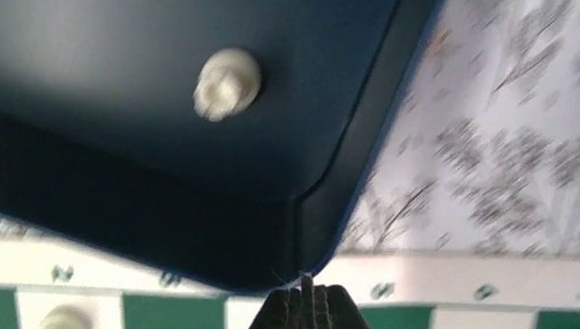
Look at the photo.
The photo places pixel (149,249) at a depth of fourteen centimetres.
The camera sees pixel (306,158) at a depth of sixteen centimetres.
The distance from the camera to pixel (132,214) is fifteen centimetres.
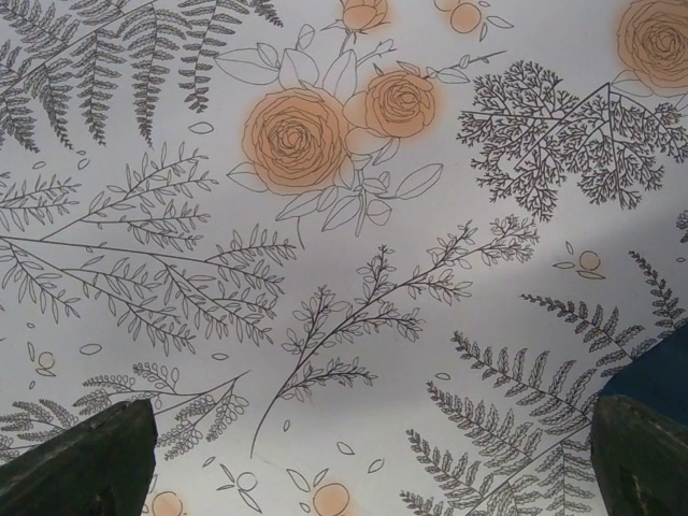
The photo places pixel (483,158) at a depth of seventeen centimetres.
The camera sees pixel (568,208) at a depth of seventeen centimetres.
The distance from the camera to pixel (36,449) is seven centimetres.
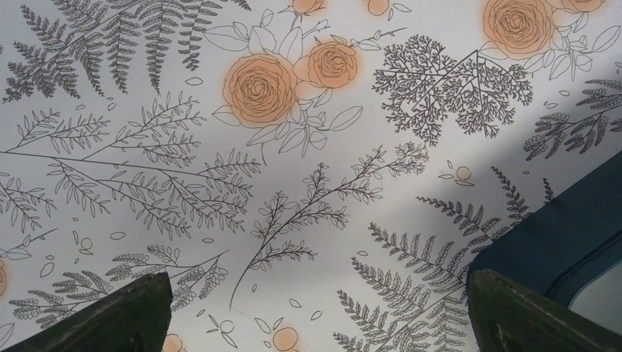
The photo places pixel (326,200) at a depth of seventeen centimetres.
The camera sees pixel (56,260) at a depth of sixteen centimetres.
The distance from the camera to pixel (267,44) is seventeen centimetres.
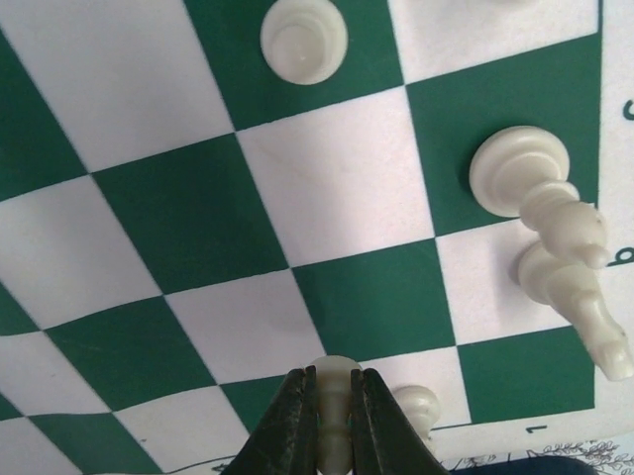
The photo places pixel (374,218) at a depth of ten centimetres.
The camera sees pixel (35,344) at a depth of thirteen centimetres.
The distance from the camera to pixel (357,400) is seven centimetres.
